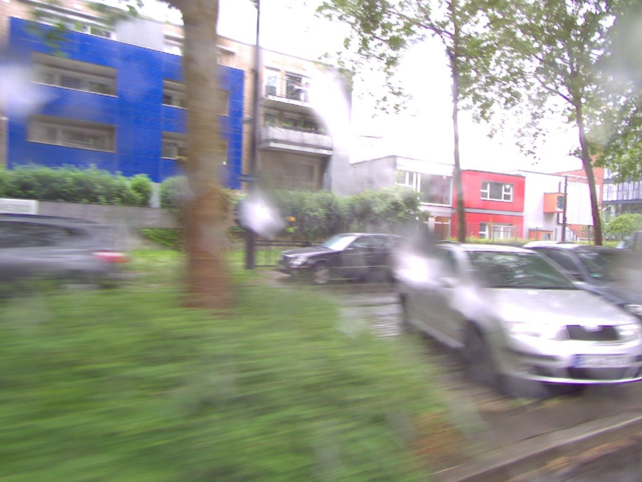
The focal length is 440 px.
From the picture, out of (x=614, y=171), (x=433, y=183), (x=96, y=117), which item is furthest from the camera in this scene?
(x=433, y=183)

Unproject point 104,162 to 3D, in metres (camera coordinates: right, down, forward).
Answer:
(-10.06, -3.52, 20.39)

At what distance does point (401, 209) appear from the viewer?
26.6 meters

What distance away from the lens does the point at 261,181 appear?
23633 millimetres

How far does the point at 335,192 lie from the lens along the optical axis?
86.4 feet

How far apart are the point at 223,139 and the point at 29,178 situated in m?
18.2

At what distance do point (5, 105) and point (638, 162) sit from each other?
127 ft

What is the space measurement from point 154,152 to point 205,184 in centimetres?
2141

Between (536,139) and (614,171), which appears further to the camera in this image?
(614,171)

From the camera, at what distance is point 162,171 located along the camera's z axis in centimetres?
2137

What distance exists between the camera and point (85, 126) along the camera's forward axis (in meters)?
23.6

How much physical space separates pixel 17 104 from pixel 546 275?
2412 cm

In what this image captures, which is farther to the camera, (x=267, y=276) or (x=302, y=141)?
(x=302, y=141)

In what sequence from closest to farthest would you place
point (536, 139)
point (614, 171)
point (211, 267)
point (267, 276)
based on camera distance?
point (211, 267) → point (267, 276) → point (536, 139) → point (614, 171)

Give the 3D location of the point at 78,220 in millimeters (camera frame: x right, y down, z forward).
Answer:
(-3826, -312, 6939)

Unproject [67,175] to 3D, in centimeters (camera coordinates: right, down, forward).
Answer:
(-1115, -277, 1936)

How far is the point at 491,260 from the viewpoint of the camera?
631 centimetres

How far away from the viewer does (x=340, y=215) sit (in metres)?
26.4

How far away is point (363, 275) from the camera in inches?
487

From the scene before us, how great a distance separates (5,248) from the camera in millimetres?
6370

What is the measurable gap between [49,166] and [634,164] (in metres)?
35.8

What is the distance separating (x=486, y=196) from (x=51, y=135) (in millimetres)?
32709

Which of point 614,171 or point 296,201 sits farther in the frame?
point 614,171
